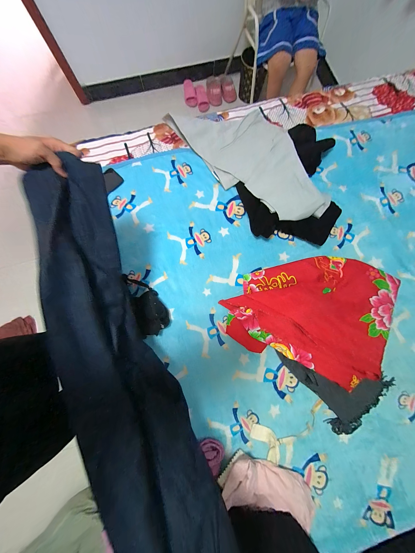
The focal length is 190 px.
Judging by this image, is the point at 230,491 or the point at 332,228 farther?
the point at 332,228

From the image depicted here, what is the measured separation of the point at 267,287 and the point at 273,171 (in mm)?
423

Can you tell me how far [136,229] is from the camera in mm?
694

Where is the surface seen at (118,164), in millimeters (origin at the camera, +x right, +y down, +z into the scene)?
(-369, -464, 774)

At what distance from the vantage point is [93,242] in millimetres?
422

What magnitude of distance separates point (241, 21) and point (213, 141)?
133.9 centimetres

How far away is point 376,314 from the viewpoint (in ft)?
2.05

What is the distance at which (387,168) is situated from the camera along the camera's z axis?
772mm

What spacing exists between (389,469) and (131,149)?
1.46 metres

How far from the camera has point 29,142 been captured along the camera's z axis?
33.8 cm

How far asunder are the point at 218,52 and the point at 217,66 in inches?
3.94

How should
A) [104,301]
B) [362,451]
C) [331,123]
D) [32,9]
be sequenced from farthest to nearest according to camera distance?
[32,9] → [331,123] → [362,451] → [104,301]

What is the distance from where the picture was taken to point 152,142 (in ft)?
2.63

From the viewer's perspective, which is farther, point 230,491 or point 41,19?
point 41,19

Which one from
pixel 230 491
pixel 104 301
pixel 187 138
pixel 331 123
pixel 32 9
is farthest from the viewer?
pixel 32 9

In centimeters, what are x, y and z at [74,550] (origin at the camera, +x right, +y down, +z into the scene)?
(-72.3, 149.2, 102.0)

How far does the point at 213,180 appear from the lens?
29.49 inches

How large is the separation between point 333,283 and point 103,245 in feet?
2.31

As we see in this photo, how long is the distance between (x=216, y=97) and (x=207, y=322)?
6.434 feet

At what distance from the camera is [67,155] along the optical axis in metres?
0.37

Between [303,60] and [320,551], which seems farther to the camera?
[303,60]

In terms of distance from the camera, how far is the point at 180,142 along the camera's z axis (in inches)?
31.80

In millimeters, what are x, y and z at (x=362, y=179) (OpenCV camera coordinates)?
(626, -390, 757)
